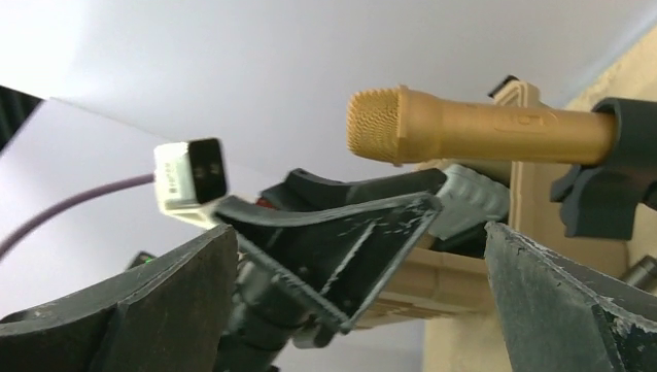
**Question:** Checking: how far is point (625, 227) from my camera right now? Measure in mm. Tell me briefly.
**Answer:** The camera is separated from point (625, 227) by 278 millimeters.

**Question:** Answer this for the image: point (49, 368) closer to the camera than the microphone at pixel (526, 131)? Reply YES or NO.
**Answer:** YES

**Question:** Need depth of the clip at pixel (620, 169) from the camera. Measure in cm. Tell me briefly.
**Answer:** From the lens, the clip at pixel (620, 169) is about 25.4 centimeters away.

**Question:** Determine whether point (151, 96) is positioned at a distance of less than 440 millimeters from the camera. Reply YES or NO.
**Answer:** NO

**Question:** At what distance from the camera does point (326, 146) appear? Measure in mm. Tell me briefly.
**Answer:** The depth of point (326, 146) is 948 millimeters.

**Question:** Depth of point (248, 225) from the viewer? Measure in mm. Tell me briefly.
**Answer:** Point (248, 225) is at a depth of 242 millimeters.

